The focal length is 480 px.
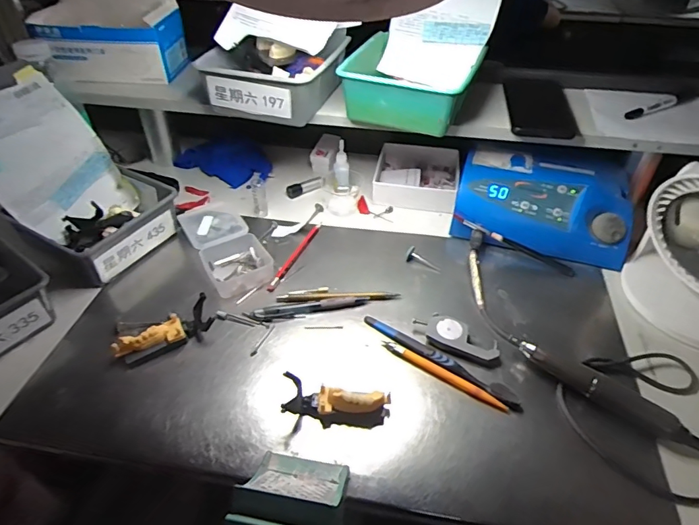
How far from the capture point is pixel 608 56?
1.617 meters

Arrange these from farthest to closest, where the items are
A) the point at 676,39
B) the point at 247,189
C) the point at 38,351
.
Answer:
the point at 676,39, the point at 247,189, the point at 38,351

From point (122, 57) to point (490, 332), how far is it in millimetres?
638

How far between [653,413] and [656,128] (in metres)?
0.377

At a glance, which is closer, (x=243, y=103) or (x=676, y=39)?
(x=243, y=103)

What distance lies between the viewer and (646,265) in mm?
605

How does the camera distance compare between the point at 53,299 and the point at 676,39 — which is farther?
the point at 676,39

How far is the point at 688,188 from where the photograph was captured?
1.627 ft

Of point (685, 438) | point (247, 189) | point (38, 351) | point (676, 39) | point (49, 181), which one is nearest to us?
point (685, 438)

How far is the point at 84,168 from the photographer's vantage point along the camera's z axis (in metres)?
0.618

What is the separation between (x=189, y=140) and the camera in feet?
2.629

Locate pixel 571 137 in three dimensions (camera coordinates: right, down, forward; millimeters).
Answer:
(280, -158, 601)

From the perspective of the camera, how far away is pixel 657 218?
0.551 metres

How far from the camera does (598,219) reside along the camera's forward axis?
0.607 metres

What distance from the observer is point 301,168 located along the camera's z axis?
0.799m

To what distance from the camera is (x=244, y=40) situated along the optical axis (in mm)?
634

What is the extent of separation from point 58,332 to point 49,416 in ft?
0.338

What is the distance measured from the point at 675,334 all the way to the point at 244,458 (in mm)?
478

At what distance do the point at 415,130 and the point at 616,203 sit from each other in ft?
0.905

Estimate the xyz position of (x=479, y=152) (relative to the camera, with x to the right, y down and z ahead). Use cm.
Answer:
(18.5, -15.7, 68.1)

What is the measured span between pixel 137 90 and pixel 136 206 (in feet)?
0.534

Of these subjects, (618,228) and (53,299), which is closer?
(53,299)

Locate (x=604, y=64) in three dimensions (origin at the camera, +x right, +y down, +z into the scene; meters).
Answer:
(0.876, -0.679, 1.636)
